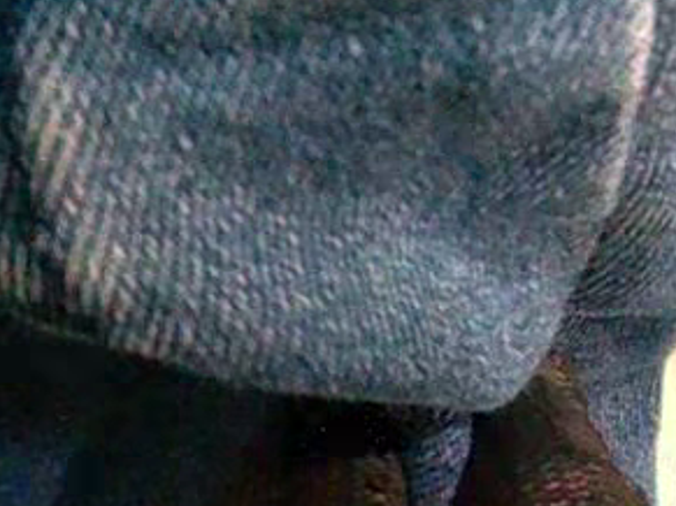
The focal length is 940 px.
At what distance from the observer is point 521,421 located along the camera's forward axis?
0.227 ft

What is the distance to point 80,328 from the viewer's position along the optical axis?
0.191 feet

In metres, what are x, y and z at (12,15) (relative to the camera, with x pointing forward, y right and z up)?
(0.055, -0.019, 0.014)

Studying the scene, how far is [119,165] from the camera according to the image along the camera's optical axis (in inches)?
2.19

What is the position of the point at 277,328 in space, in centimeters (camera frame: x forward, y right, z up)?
(5.8, -0.4, -0.5)

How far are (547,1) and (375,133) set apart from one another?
0.013m

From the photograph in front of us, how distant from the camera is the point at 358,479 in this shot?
2.53 inches

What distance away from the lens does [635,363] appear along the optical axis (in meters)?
0.085

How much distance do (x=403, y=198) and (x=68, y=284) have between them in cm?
2.1

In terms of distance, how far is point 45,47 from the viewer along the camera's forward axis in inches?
2.14

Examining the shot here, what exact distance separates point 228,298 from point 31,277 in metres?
0.012

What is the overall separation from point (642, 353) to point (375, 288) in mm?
35

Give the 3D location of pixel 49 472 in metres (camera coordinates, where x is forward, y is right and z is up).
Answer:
(0.105, -0.032, -0.025)

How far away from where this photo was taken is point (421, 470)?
68mm

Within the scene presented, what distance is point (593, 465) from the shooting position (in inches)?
2.59

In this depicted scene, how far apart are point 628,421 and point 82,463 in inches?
2.30

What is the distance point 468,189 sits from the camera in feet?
0.194
